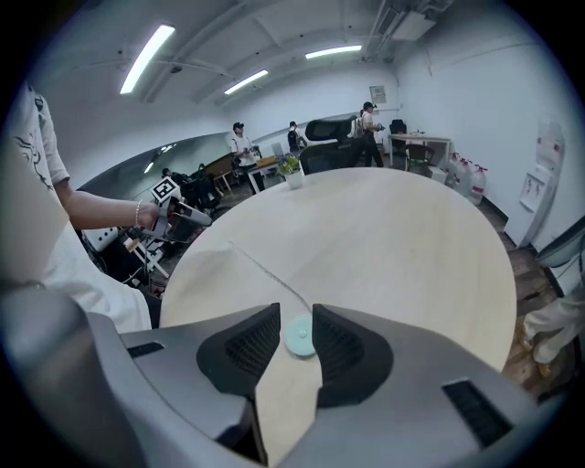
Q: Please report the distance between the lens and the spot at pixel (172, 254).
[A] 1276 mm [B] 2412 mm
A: [B]
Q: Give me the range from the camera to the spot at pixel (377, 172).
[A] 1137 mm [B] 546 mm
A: [B]
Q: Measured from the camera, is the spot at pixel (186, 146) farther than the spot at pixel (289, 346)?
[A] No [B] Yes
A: [B]
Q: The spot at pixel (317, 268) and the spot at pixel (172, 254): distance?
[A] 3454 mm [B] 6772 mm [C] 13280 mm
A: [A]
